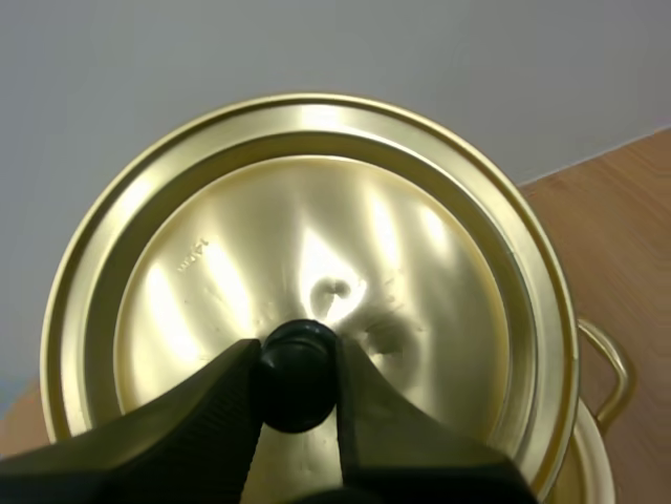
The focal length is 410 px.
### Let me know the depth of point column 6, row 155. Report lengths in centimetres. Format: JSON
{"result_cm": 22.2}

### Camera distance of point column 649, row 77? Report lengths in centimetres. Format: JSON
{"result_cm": 31.3}

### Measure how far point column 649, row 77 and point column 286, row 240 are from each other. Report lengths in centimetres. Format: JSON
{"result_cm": 32.9}

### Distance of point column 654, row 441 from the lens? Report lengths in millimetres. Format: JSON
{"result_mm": 238}

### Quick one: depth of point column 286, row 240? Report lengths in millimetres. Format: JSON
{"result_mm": 156}

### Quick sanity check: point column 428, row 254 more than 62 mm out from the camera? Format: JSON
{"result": true}

